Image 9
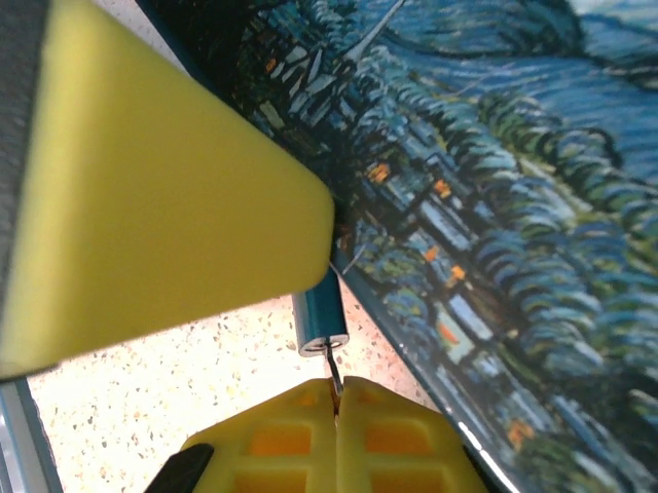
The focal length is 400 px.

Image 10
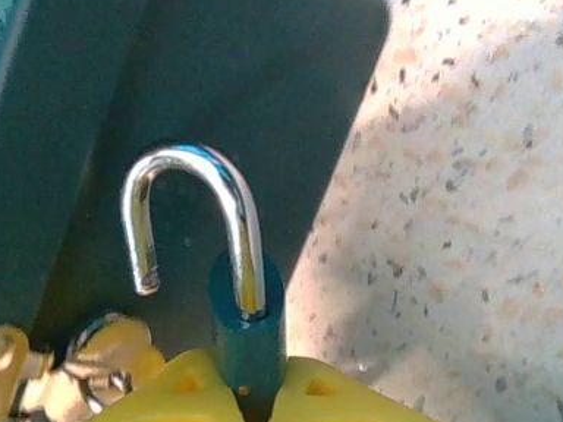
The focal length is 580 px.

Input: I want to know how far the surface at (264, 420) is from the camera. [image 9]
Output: 7.2 centimetres.
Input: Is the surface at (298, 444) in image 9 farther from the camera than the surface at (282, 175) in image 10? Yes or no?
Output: No.
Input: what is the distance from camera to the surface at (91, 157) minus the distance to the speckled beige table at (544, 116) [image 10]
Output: -2.6 centimetres.
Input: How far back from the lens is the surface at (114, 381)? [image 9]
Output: 19.3 centimetres.
